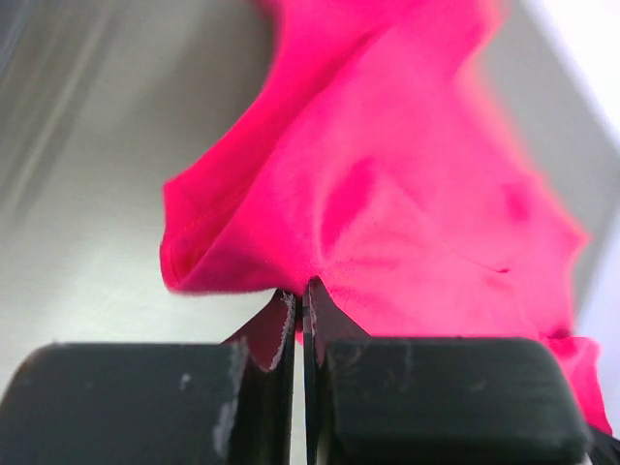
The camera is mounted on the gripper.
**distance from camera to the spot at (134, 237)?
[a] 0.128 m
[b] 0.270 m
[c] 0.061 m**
b

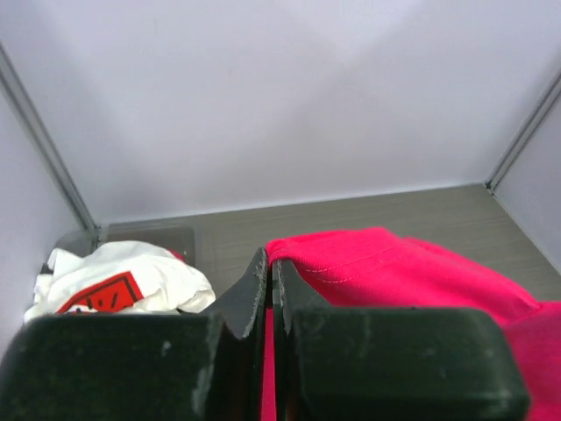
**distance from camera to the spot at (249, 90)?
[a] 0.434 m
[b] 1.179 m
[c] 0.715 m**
c

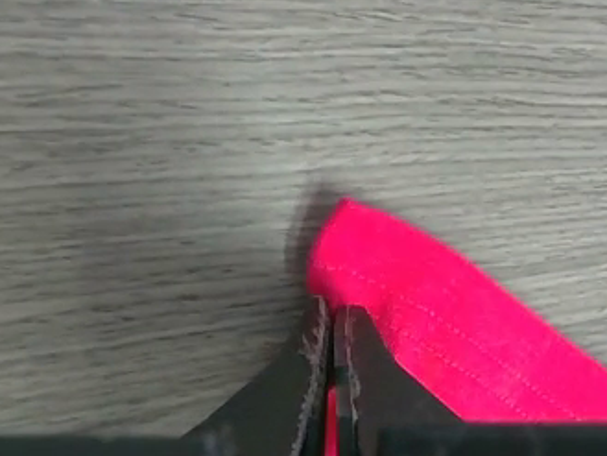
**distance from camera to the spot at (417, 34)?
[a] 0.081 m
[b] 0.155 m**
b

